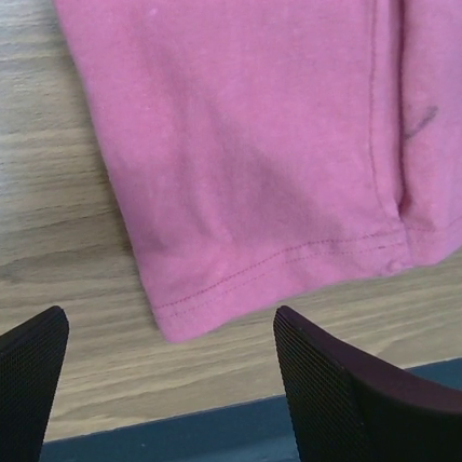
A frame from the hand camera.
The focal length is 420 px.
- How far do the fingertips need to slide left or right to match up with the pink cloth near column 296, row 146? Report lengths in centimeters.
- right by 5.4 cm
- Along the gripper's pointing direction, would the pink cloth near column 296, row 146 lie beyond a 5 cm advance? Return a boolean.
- true
